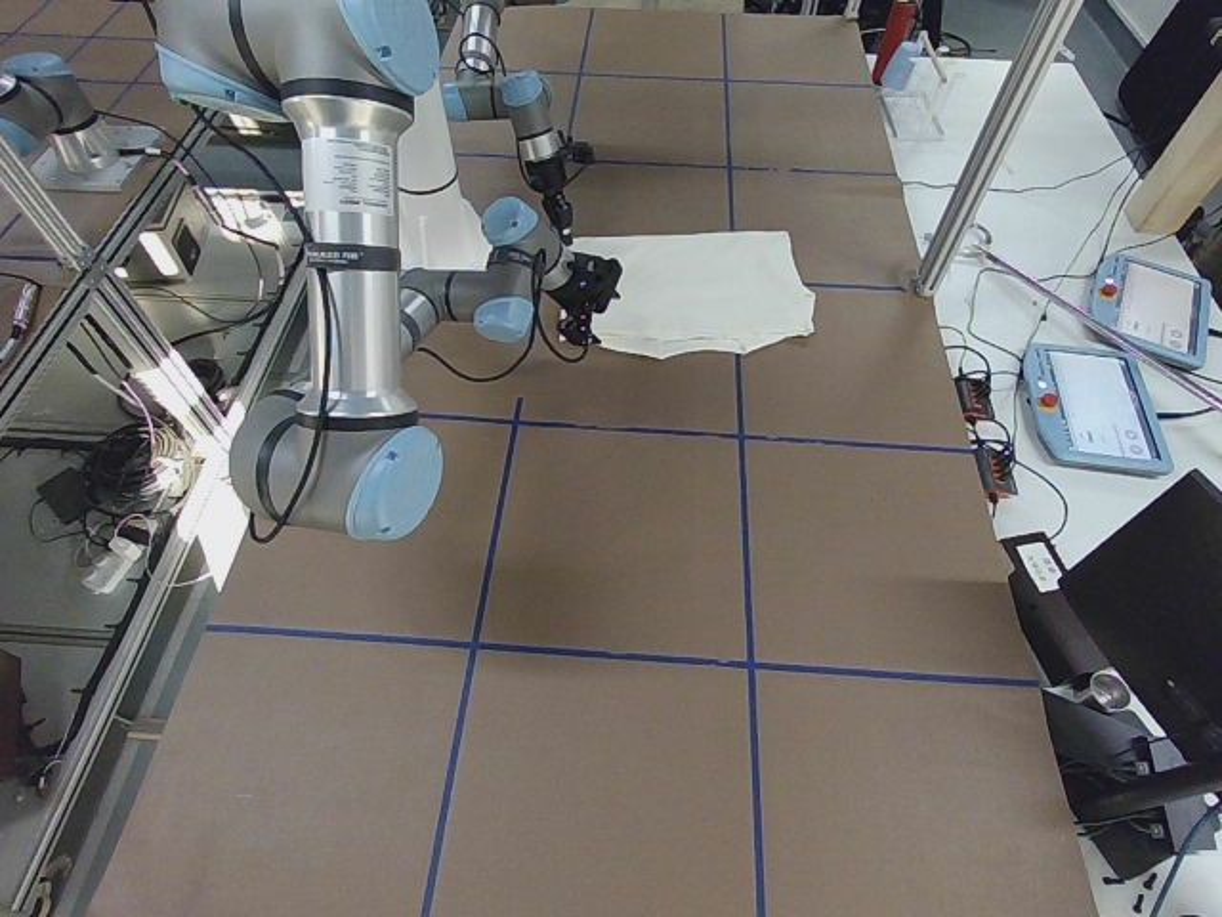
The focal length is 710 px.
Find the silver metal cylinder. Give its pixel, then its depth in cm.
(1108, 686), 105.8 cm
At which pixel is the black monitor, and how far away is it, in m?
(1152, 593), 0.861 m
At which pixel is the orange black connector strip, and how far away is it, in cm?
(995, 459), 127.4 cm
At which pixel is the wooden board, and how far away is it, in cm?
(1184, 170), 159.0 cm
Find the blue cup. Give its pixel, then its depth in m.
(896, 73), 1.962 m
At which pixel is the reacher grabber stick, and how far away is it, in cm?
(972, 249), 166.1 cm
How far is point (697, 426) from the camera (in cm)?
124.4
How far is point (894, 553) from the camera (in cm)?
110.6
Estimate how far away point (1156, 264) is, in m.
1.64
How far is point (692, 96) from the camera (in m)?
1.87
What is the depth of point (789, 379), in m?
1.31
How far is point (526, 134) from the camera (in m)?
1.36
